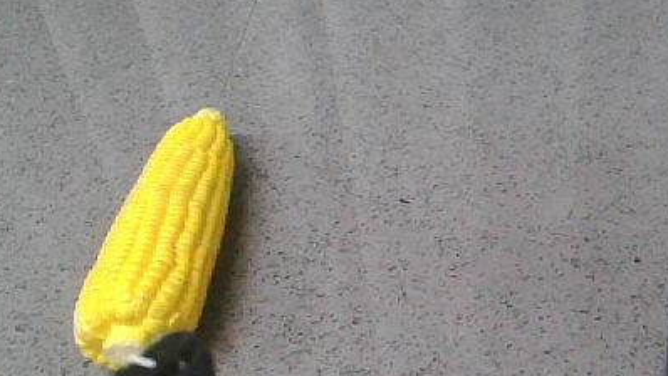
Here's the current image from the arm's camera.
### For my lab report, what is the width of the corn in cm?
roughly 4.7 centimeters

